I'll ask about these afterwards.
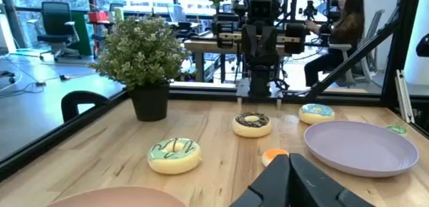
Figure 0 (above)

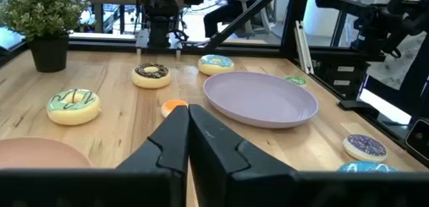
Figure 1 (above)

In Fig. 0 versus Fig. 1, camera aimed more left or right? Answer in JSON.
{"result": "left"}
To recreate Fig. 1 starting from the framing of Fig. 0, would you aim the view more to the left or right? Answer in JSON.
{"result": "right"}
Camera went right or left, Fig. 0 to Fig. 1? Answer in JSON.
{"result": "right"}
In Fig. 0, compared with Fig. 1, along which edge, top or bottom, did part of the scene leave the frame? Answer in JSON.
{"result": "bottom"}
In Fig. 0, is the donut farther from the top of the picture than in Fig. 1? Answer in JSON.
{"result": "yes"}
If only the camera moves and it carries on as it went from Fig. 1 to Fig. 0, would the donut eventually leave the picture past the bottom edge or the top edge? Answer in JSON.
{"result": "the bottom edge"}
